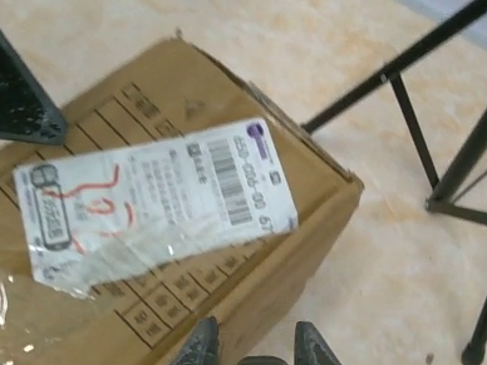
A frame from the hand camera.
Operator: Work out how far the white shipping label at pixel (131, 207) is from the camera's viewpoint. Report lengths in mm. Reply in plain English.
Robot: The depth of the white shipping label at pixel (131, 207) is 269 mm.
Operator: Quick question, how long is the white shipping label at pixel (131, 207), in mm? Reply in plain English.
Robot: The length of the white shipping label at pixel (131, 207) is about 128 mm.
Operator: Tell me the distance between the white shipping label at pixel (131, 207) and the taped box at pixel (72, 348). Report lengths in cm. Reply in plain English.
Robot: A string stretched from the white shipping label at pixel (131, 207) to the taped box at pixel (72, 348) would measure 7.4 cm.
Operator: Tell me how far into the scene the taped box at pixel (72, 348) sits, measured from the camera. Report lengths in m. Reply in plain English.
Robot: From where the picture was taken, the taped box at pixel (72, 348) is about 0.237 m away.
